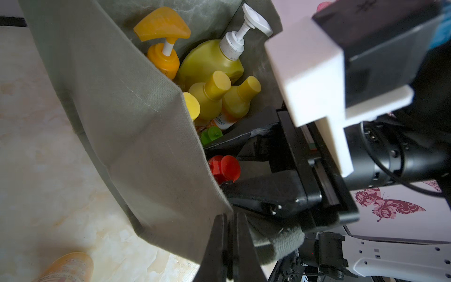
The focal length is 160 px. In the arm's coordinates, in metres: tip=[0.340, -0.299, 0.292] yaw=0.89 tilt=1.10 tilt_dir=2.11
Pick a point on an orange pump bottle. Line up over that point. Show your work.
Orange pump bottle: pixel (163, 58)
Spot straight below the gripper: (146, 229)
Gap right in the picture ≈ -0.056 m, ignoring height (the point only appears right of the landing spot because of the viewpoint)
Gap up in the picture ≈ 0.157 m
Picture right, in the arm's axes = (cos(yaw), sin(yaw)) = (cos(0.89), sin(0.89)) = (0.629, 0.777)
Picture up, in the arm's axes = (-sin(yaw), cos(yaw)) = (-0.777, 0.629)
Move = gap right × picture right + gap up × picture up = -0.056 × (0.629, 0.777) + 0.157 × (-0.777, 0.629) = (-0.157, 0.055) m
New position = tip + move = (0.340, -0.299) + (-0.157, 0.055) = (0.183, -0.244) m
Length of the move = √((-0.157)² + 0.055²) = 0.166 m
Lined up before the move (within 0.02 m)? 0.166 ≥ 0.02, so no
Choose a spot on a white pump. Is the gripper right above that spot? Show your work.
White pump: pixel (209, 64)
Spot straight below the gripper: (146, 229)
Gap right in the picture ≈ 0.009 m
Gap up in the picture ≈ 0.216 m
Picture right, in the arm's axes = (cos(yaw), sin(yaw)) = (cos(0.89), sin(0.89)) = (0.629, 0.777)
Picture up, in the arm's axes = (-sin(yaw), cos(yaw)) = (-0.777, 0.629)
Move = gap right × picture right + gap up × picture up = 0.009 × (0.629, 0.777) + 0.216 × (-0.777, 0.629) = (-0.162, 0.143) m
New position = tip + move = (0.340, -0.299) + (-0.162, 0.143) = (0.178, -0.156) m
Length of the move = √((-0.162)² + 0.143²) = 0.216 m
Lined up (within 0.02 m)? 0.216 ≥ 0.02, so no
